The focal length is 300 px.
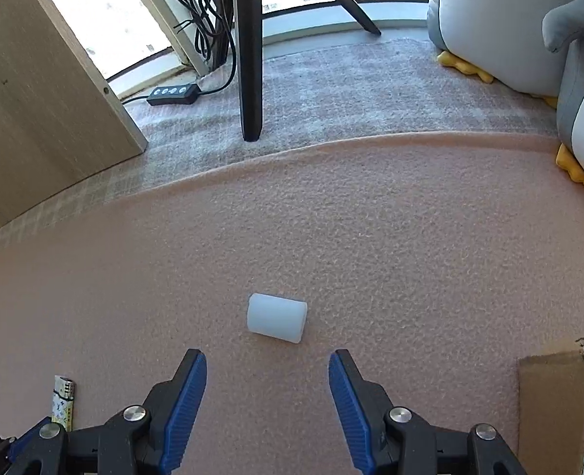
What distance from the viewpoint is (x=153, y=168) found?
244 millimetres

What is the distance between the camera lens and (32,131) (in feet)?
0.67

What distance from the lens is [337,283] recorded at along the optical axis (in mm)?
162

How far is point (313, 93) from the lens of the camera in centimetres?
23.6

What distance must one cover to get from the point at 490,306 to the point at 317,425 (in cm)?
11.5

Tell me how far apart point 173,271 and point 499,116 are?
281 millimetres

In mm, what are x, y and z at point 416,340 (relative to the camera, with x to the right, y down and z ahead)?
(66, 51, 140)

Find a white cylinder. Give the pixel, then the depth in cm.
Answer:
(277, 317), 15.1 cm

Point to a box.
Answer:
(551, 418)

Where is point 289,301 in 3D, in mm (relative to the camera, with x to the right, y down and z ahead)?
(-1, 33, 154)

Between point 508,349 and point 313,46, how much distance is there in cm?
31.3

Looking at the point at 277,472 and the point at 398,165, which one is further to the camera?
the point at 398,165

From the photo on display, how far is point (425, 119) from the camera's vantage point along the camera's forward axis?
201 millimetres

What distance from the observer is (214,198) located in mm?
207

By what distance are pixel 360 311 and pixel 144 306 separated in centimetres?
14.2

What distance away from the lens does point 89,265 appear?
8.49 inches

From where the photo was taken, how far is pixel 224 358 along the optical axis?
158 mm

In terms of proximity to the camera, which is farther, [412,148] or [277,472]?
[412,148]

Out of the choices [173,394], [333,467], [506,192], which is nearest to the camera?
[173,394]
